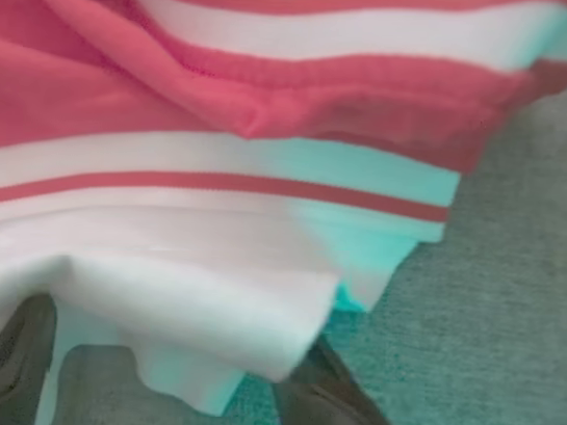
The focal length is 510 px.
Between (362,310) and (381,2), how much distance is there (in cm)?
6.2

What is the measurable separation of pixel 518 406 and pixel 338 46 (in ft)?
0.263

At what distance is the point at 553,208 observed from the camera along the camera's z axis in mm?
134

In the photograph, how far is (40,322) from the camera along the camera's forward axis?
85 millimetres

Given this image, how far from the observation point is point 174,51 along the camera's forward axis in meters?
0.112

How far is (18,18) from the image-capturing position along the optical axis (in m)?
0.116

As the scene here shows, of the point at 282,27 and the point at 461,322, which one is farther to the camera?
the point at 461,322

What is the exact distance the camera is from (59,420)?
10.3cm

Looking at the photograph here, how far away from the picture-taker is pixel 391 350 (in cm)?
11.6

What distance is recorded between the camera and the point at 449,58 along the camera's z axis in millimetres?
83

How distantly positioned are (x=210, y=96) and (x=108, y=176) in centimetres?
3.2

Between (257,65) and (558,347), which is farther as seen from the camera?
(558,347)

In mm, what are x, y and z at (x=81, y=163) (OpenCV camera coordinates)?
(-46, -12, 114)

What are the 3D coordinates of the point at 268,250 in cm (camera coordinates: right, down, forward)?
(-0.3, 0.8, 11.2)

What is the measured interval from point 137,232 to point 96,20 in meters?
0.046

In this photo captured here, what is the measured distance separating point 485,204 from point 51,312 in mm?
100

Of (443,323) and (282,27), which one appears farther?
(443,323)

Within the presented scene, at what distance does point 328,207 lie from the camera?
0.370 ft

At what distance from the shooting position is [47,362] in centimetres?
8.4

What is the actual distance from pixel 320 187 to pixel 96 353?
0.202ft

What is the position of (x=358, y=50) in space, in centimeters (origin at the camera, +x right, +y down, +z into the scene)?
(1.1, -2.5, 8.9)
